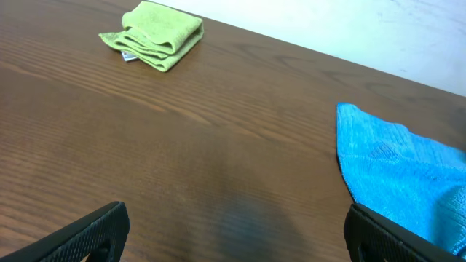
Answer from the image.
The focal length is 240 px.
Prompt: Suppose a robot must pull the green cloth at (x=162, y=33), not push it, so it lines up with the image centre. Which side of the green cloth at (x=162, y=33) should the gripper hold, right or left?
Response: Right

Prompt: Which side edge of the image is the bright blue towel cloth at (x=403, y=171) not close to, left or right?
Response: Left

